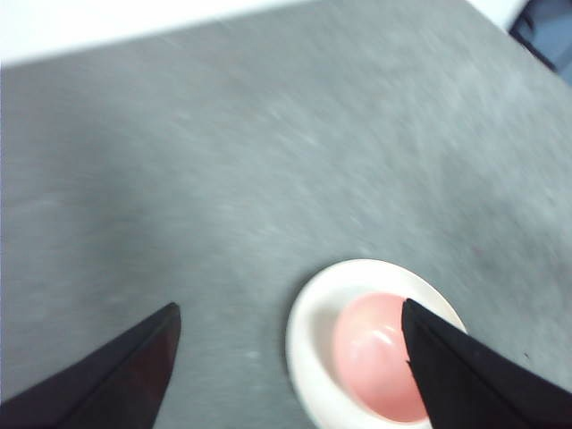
Operator: Left of the end effector or right of it, where's the white plate at pixel (346, 281)?
Robot: The answer is right.
Operator: How far should the end effector advance along its axis to be level with the white plate at pixel (346, 281) in centimeters?
Robot: 30.6 cm in the pointing direction.
